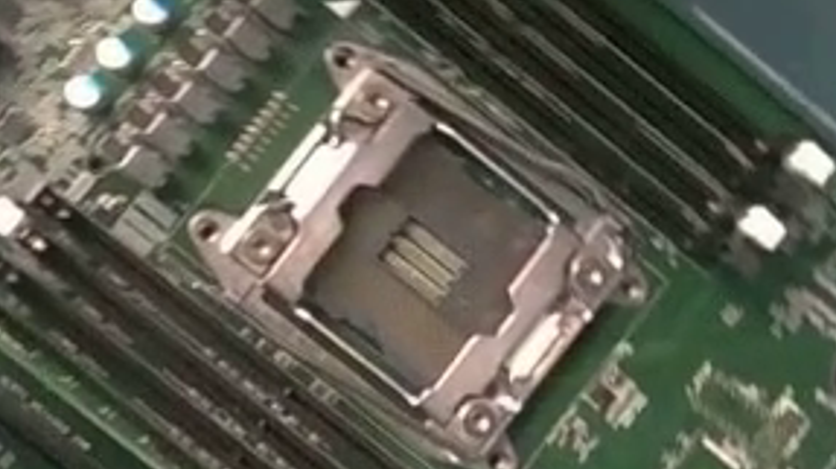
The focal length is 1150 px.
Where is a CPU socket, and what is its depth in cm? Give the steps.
Location: (394, 249)
Endpoints: (282, 166), (561, 357)
Apparent size = sqrt((561 - 282)**2 + (357 - 166)**2) = 338 px
Physical size ~ 8.5 cm
Distance = focal length * physical size / apparent size = 1150 * 8.5 / 338 = 28.9 cm
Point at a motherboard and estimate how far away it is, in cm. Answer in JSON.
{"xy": [278, 249], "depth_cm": 28.5}
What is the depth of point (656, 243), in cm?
29.8
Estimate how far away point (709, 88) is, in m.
0.295
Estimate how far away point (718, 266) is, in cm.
29.9
